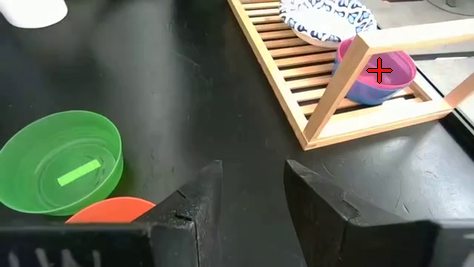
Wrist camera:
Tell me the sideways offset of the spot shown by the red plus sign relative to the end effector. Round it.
Right 23 cm.
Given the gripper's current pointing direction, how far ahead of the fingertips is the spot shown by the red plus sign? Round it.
32 cm.
